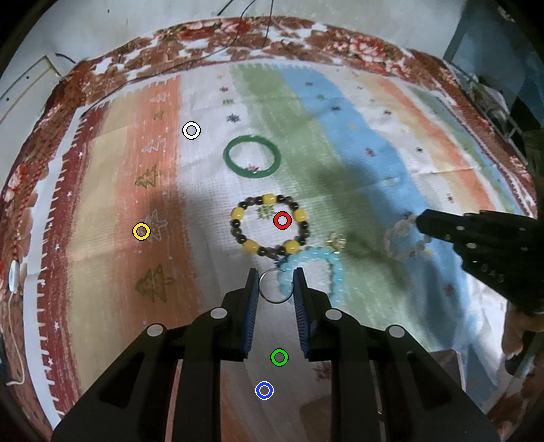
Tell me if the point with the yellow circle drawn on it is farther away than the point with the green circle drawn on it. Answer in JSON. {"answer": true}
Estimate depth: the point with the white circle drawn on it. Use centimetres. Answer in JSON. {"answer_cm": 27.5}
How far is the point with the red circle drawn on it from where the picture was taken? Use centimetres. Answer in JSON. {"answer_cm": 22.4}
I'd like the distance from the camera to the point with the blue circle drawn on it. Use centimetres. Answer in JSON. {"answer_cm": 14.1}
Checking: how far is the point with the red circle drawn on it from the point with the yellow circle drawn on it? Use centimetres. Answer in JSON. {"answer_cm": 15.8}
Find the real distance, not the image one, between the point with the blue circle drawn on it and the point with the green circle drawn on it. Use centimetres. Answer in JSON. {"answer_cm": 3.5}
